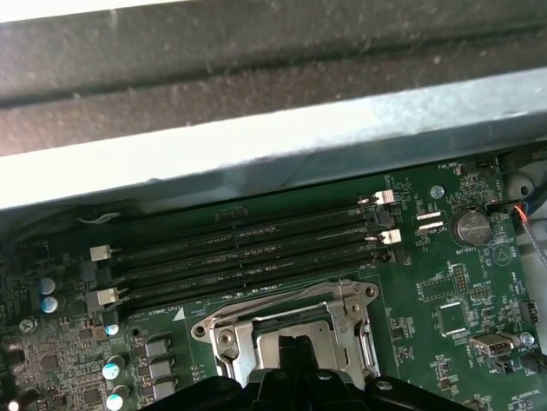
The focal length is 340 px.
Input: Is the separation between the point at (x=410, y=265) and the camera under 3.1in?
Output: no
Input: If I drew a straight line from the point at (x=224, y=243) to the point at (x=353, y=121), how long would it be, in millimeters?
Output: 149
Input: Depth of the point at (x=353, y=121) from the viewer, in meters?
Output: 0.040
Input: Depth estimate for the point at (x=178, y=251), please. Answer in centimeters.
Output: 17.8
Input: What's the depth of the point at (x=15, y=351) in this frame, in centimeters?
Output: 16.8
